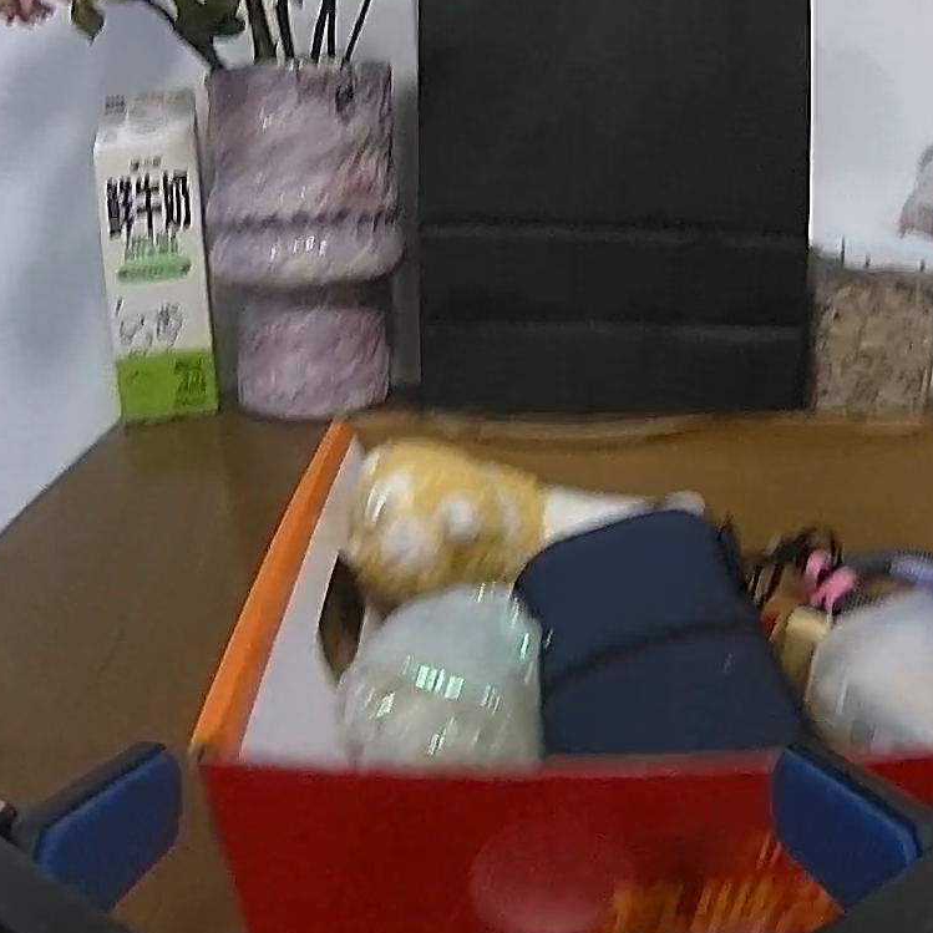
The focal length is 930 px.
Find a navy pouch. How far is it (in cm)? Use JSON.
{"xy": [649, 647], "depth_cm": 25.2}
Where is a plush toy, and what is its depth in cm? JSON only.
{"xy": [450, 510], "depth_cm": 29.2}
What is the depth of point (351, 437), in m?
0.39
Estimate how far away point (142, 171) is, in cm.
57.7
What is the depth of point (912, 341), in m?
0.60
